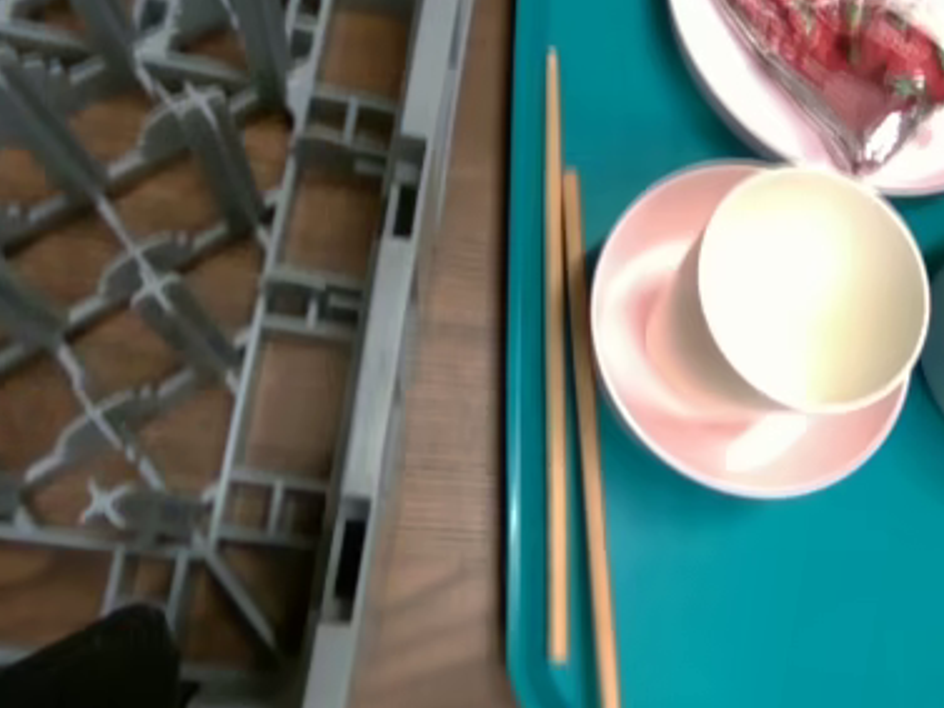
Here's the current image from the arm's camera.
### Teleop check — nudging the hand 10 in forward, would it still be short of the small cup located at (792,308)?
No

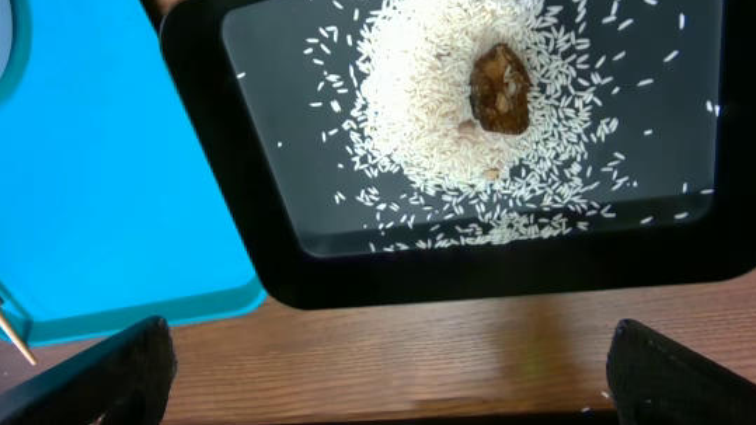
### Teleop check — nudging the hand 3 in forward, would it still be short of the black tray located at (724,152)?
Yes

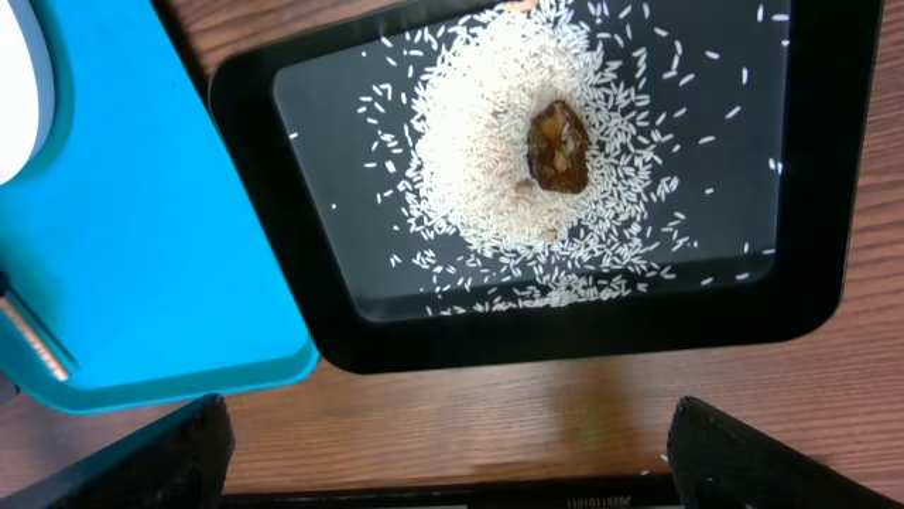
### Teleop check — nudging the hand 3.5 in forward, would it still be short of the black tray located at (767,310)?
Yes

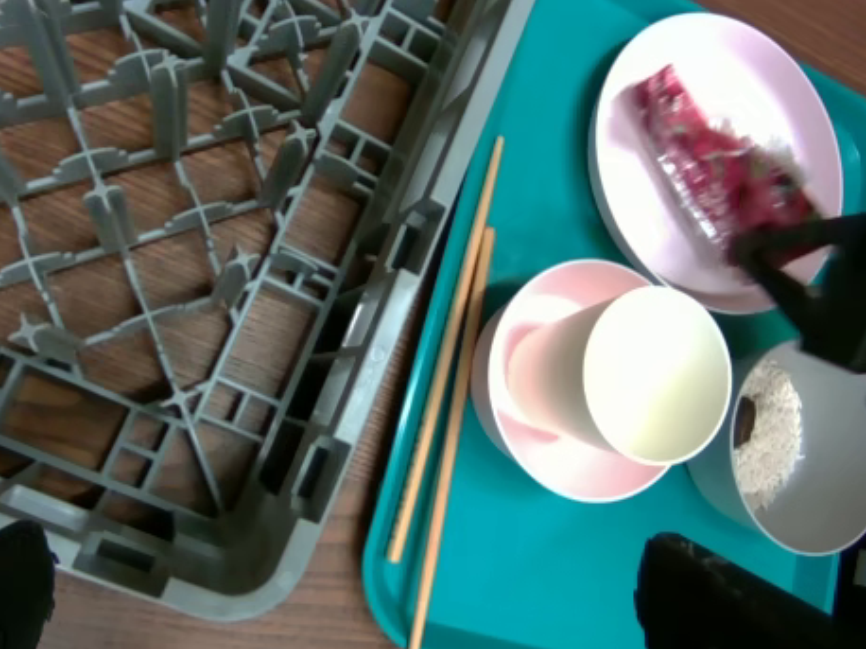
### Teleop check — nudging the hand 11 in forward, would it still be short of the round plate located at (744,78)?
Yes

